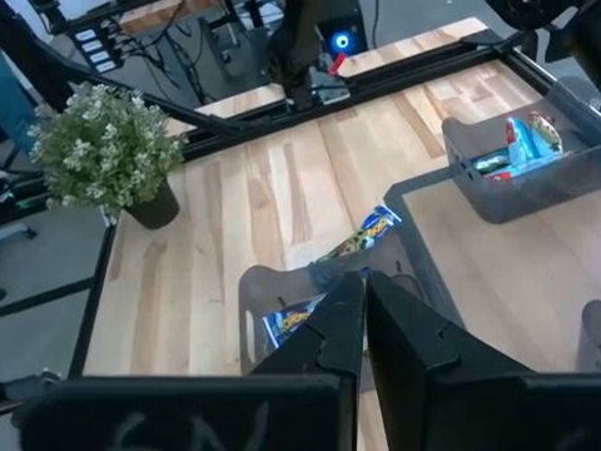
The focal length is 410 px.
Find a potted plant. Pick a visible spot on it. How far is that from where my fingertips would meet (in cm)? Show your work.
Where the fingertips would meet: pixel (370, 291), depth ≈ 10.9 cm
Potted plant: pixel (107, 152), depth ≈ 49.7 cm
Ahead = object depth - fingertip depth = 49.7 - 10.9 = 38.8 cm
Right of the fingertips ≈ -28.5 cm
Down from the fingertips ≈ -10.4 cm
Total distance = √(ahead² + right² + down²) = √(38.8² + (-28.5)² + (-10.4)²) = 49.3 cm
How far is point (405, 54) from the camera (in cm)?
82.3
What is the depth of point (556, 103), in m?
0.547
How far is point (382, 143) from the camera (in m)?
0.654
